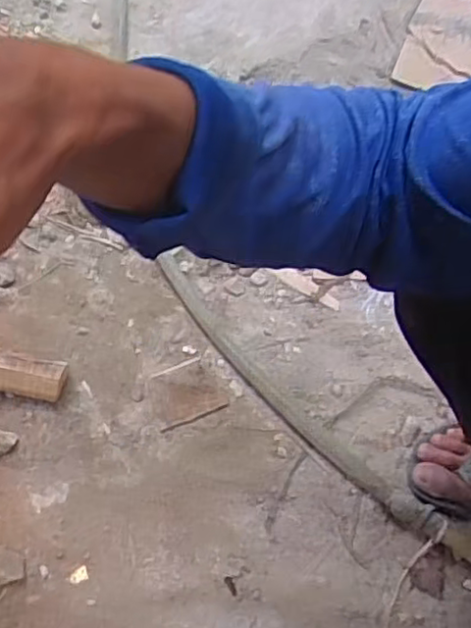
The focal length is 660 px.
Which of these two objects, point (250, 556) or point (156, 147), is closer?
point (156, 147)

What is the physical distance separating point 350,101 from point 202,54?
78.1cm

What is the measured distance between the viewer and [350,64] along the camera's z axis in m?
1.087

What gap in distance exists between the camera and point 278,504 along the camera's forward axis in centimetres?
72.0

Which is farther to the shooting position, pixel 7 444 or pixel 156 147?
pixel 7 444

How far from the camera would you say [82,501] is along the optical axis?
0.715m

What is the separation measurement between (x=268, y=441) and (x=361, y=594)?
187 mm

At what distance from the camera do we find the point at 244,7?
3.567ft

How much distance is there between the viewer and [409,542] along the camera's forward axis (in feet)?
2.292

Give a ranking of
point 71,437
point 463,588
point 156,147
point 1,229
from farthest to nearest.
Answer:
point 71,437 > point 463,588 > point 156,147 > point 1,229

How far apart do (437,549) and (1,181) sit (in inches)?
25.90

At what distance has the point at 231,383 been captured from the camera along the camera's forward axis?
0.794 meters

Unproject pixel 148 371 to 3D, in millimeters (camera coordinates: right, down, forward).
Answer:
(-108, 72, 809)

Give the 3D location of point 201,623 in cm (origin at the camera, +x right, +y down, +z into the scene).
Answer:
(-3.5, 31.0, 65.1)

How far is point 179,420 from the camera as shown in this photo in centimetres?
76.6

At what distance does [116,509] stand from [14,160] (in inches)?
24.01

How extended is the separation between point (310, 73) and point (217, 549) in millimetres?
751

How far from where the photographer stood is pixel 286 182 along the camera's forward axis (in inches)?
11.95

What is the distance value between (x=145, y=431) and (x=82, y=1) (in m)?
0.790

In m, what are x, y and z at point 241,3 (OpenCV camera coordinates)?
(0.009, -0.504, 1.089)

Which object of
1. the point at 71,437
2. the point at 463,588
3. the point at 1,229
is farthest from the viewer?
the point at 71,437

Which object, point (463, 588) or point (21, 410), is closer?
point (463, 588)

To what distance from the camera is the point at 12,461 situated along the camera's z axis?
733mm
